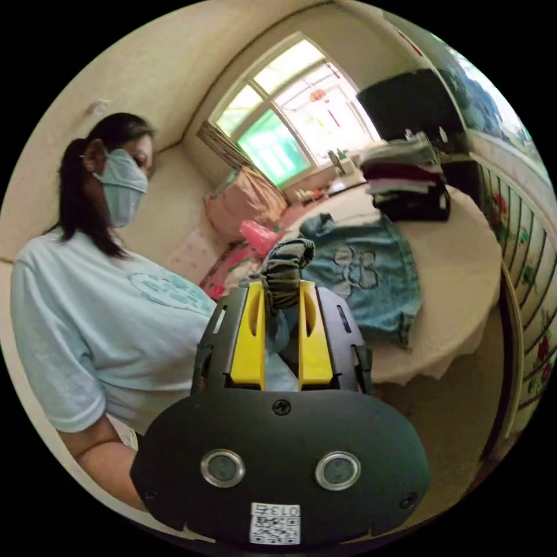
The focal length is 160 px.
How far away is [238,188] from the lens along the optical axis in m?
2.148

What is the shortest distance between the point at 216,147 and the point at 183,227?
5.107 feet

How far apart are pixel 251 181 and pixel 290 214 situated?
34.17 inches

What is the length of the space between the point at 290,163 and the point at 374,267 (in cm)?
245.4

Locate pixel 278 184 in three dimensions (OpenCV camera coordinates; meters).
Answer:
(-0.023, -1.673, 2.466)

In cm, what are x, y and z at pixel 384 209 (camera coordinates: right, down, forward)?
(50.5, -35.6, 63.8)

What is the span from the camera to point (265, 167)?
236.8 centimetres

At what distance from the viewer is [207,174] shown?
2697 millimetres

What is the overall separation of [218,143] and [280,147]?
1.073 m

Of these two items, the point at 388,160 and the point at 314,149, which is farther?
the point at 314,149

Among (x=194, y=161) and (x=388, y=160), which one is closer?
(x=388, y=160)

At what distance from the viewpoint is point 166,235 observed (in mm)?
2359

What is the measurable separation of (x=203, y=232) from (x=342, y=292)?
2967mm

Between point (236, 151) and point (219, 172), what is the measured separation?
660 mm

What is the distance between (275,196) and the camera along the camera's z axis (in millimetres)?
2363

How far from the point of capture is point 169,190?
2.276 m

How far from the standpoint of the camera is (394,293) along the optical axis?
44.1cm

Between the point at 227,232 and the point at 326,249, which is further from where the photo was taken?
the point at 227,232

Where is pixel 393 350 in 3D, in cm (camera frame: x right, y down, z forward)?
(30.6, 18.0, 35.1)

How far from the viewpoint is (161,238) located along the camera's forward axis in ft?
7.545

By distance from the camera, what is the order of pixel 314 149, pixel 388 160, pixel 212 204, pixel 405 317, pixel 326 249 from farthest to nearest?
pixel 212 204, pixel 314 149, pixel 326 249, pixel 388 160, pixel 405 317

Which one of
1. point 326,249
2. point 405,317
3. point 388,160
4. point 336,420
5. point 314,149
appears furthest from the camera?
point 314,149

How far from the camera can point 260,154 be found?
2213mm
